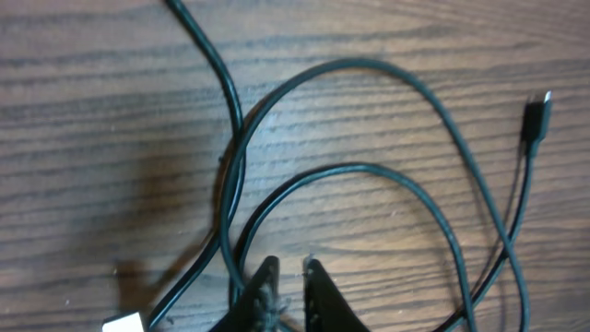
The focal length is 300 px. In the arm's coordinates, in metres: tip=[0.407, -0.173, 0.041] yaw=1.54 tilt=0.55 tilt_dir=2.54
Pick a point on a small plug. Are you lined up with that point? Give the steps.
Small plug: at (537, 109)
Where the gripper would land: (261, 238)
Error right in the picture ≈ 0.170 m
Error up in the picture ≈ 0.071 m
Picture right, in the arm's axes = (cos(yaw), sin(yaw)) = (cos(1.54), sin(1.54)) = (0.031, 1.000)
Picture up, in the arm's axes = (-sin(yaw), cos(yaw)) = (-1.000, 0.031)
Move = error right * picture right + error up * picture up = 0.170 * (0.031, 1.000) + 0.071 * (-1.000, 0.031) = (-0.066, 0.172) m
Target = tip + move = (0.407, -0.173) + (-0.066, 0.172) = (0.341, -0.001) m
Distance to move = sqrt((-0.066)^2 + 0.172^2) = 0.184 m
Lined up (within 0.02 m)? 0.184 >= 0.02, so no
